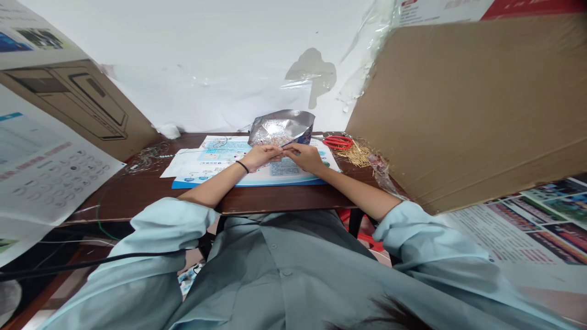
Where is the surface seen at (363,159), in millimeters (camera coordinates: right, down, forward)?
(221, -26, 451)

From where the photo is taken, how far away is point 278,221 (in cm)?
40.9

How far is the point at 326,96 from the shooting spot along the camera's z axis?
1.526 feet

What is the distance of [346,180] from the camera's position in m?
0.322

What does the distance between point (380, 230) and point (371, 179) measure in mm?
166

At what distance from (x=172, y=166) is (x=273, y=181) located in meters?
0.284

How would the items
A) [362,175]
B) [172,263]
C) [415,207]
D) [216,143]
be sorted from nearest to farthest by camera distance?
[172,263] < [415,207] < [362,175] < [216,143]

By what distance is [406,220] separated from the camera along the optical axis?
0.252m

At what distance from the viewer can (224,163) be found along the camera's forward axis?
419 mm

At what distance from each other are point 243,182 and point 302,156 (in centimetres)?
16.7

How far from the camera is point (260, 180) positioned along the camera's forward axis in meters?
0.367

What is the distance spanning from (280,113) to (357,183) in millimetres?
382

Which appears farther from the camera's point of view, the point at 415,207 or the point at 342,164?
the point at 342,164

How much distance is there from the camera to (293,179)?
37.1cm

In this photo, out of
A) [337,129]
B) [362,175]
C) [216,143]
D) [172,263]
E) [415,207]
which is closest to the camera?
[172,263]

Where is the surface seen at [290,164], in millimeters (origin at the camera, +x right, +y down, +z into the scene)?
(-4, -6, 424)

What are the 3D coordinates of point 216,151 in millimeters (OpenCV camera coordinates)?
(-236, -61, 459)

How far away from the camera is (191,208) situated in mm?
242

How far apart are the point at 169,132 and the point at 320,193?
0.551 meters

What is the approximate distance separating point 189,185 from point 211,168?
7.5 cm

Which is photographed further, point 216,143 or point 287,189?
point 216,143

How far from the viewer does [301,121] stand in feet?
1.686
